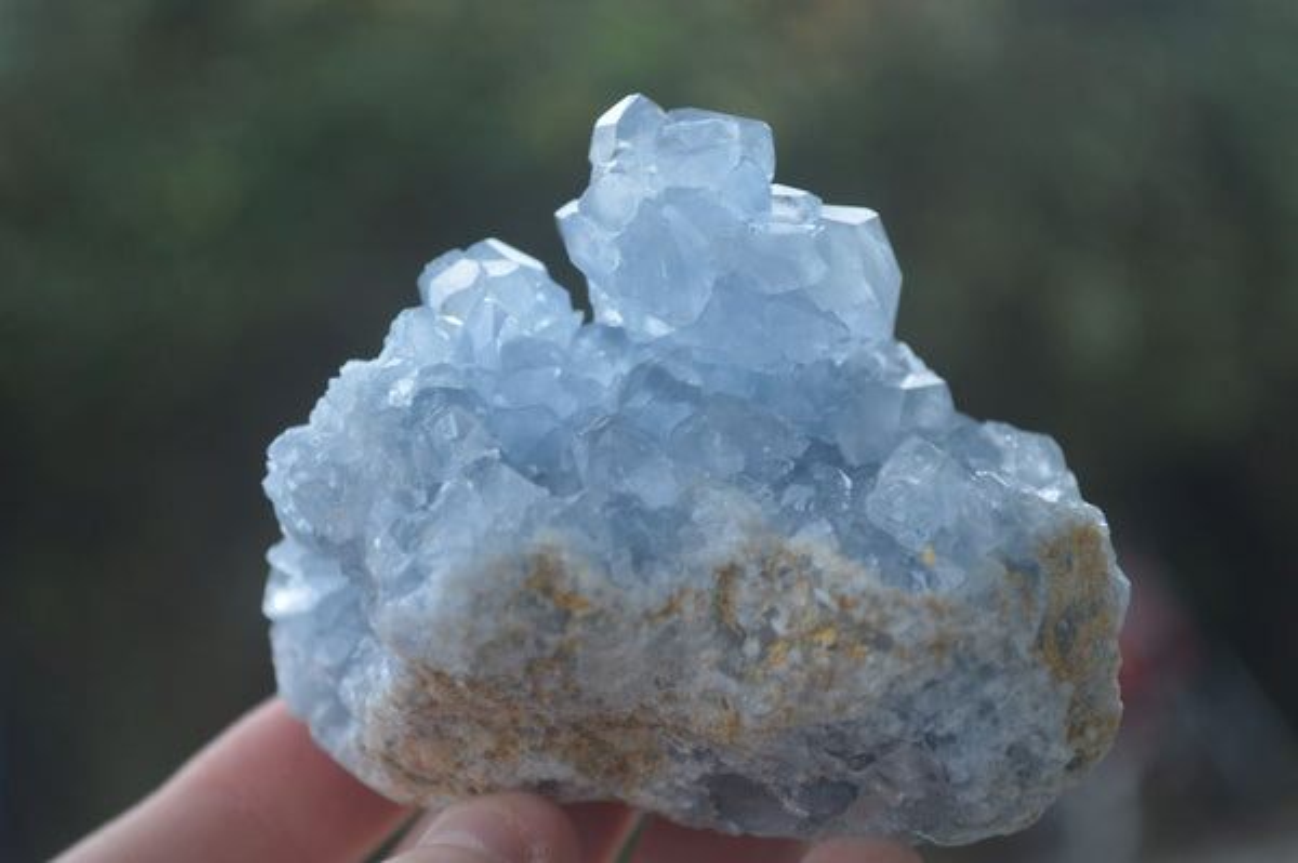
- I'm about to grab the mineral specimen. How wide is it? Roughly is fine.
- 9 centimetres, roughly.
